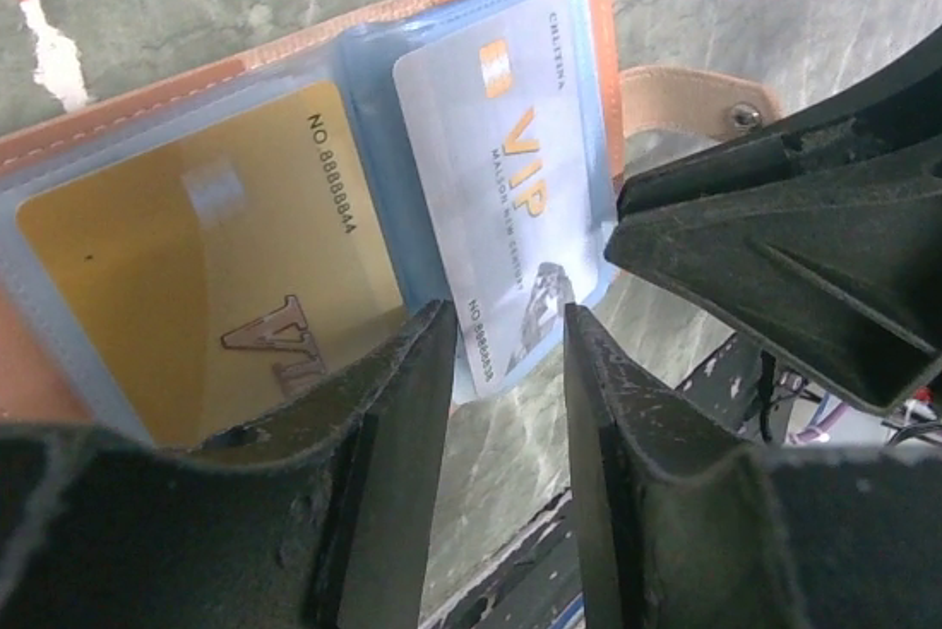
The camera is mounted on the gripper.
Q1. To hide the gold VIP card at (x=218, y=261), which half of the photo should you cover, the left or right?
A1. left

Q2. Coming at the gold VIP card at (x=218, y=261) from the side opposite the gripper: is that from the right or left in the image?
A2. left

